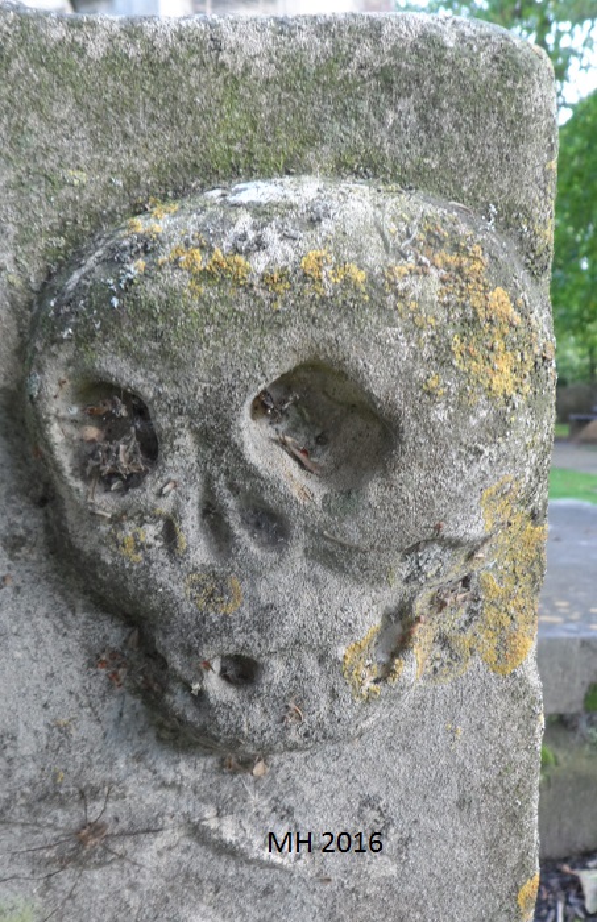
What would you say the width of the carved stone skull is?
0.220 m
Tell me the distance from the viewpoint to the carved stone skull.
0.484 m
